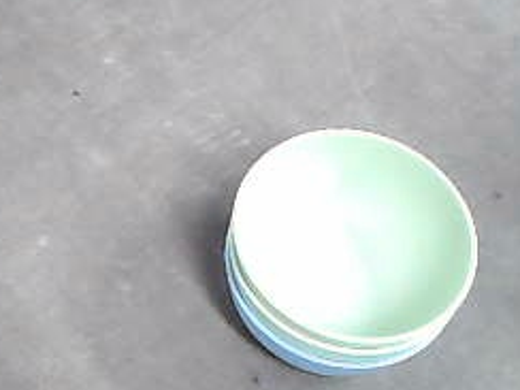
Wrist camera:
The real width of the stacked bowls is roughly 0.154 m.
